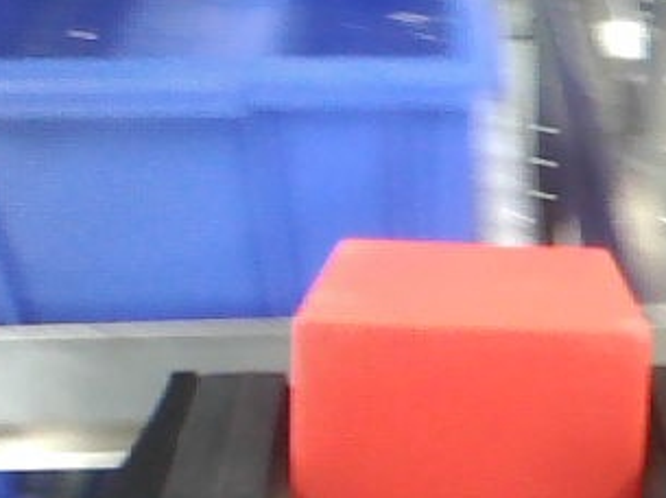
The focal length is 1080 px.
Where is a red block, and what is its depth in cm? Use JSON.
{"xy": [474, 381], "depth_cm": 9.9}
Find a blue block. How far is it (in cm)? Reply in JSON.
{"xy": [145, 38], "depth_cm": 81.8}
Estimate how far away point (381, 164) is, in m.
0.508
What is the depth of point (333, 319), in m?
0.099
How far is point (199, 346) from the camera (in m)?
0.557
